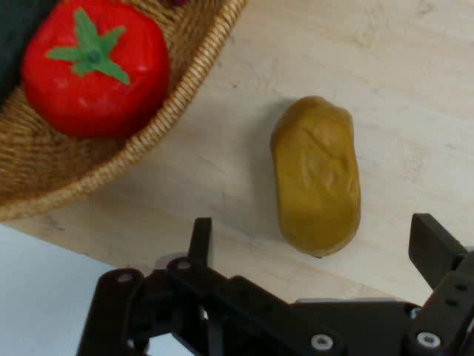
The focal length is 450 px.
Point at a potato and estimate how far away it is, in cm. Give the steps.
Position in the image: (318, 176)
Edges: (308, 96), (324, 256)
Size in pixels = sqrt((324 - 308)^2 + (256 - 96)^2) = 161 px
True size: about 9.2 cm
Depth = focal length * true size / size in pixels = 450 * 9.2 / 161 = 25.7 cm
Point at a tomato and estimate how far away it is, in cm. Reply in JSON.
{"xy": [92, 67], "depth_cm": 22.9}
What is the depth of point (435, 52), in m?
0.29
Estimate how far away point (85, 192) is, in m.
0.23
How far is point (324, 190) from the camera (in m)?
0.24
